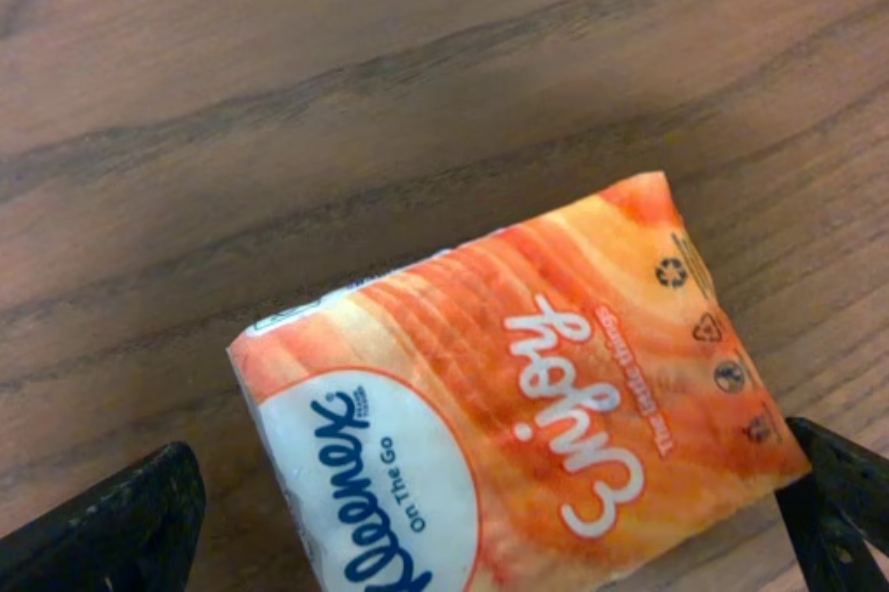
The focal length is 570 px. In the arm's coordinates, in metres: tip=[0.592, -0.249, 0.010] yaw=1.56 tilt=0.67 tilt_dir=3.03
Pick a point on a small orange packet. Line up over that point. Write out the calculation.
Small orange packet: at (517, 416)
Where the gripper would land: (470, 483)
Error right in the image ≈ 0.006 m
Error up in the image ≈ 0.011 m
Image right, in the arm's axes = (cos(yaw), sin(yaw)) = (cos(1.56), sin(1.56)) = (0.011, 1.000)
Image up, in the arm's axes = (-sin(yaw), cos(yaw)) = (-1.000, 0.011)
Move = error right · image right + error up · image up = 0.006 · (0.011, 1.000) + 0.011 · (-1.000, 0.011) = (-0.011, 0.006) m
Goal = tip + move = (0.592, -0.249) + (-0.011, 0.006) = (0.581, -0.243) m
Length of the move = √((-0.011)² + 0.006²) = 0.013 m
Already lined up (within 0.02 m)? 0.013 < 0.02, so yes
